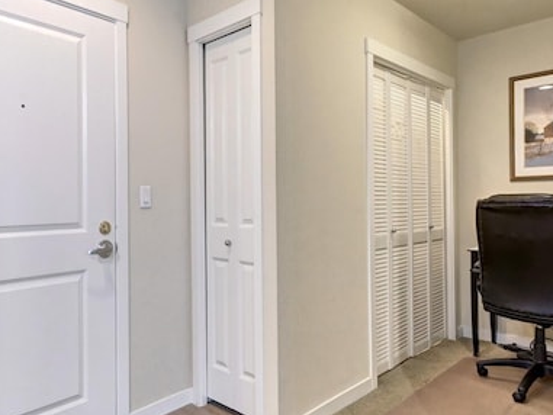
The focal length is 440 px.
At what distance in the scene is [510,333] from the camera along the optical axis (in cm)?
328

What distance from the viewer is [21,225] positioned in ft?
6.16

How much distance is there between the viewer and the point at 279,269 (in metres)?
2.04

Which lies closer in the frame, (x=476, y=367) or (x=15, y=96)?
(x=15, y=96)

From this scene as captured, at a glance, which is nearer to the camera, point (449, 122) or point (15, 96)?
point (15, 96)

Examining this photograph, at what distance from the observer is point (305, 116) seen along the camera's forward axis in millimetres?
2187

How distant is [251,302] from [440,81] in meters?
2.26

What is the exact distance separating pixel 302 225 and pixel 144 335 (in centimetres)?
98

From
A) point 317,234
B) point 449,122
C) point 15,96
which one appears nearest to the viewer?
point 15,96

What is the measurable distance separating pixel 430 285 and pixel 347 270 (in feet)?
3.78

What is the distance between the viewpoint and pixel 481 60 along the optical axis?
3.43 m

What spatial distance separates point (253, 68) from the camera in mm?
2131

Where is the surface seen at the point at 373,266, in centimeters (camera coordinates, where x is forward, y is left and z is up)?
(264, -59, -36)

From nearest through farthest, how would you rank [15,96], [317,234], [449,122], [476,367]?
[15,96] < [317,234] < [476,367] < [449,122]

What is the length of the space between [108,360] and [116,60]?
1435 millimetres

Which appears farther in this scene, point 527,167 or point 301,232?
point 527,167

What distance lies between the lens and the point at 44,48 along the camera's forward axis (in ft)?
6.39

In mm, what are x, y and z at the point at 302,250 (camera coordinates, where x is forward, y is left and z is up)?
(2158, -132, -211)

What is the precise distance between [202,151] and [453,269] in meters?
2.27

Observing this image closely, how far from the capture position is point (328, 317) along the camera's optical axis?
231cm

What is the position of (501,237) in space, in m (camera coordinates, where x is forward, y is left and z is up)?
(2.44, -1.28, -0.17)

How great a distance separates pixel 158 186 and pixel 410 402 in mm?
1797

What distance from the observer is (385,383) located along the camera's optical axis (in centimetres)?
266
